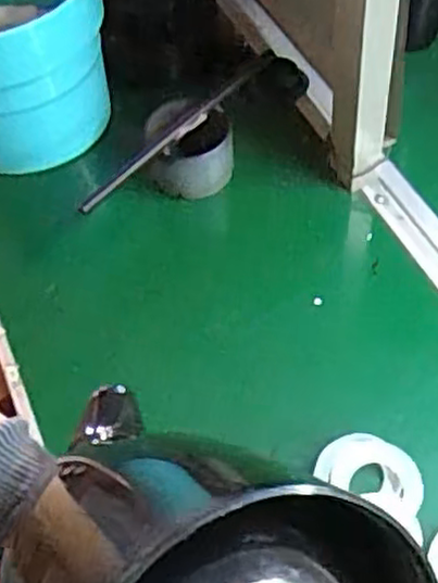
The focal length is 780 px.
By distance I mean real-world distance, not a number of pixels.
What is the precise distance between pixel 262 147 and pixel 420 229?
16.4 cm

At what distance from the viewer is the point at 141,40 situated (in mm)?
846

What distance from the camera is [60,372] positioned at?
2.870 feet

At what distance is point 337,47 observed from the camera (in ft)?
3.831

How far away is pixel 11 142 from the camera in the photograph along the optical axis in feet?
2.282

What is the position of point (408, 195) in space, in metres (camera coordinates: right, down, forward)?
(0.167, -0.085, 0.677)

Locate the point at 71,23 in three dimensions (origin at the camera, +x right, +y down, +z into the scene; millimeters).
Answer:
(-122, -223, 655)

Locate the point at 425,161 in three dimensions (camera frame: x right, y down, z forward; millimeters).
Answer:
(261, -165, 963)

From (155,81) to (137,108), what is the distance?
4.5 centimetres

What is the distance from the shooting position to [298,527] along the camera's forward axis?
26.0 cm

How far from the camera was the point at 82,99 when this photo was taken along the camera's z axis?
0.686 metres

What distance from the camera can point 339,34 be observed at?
1.136 m

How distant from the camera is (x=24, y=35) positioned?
0.634m

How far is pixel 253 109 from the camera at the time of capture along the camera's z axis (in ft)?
2.393
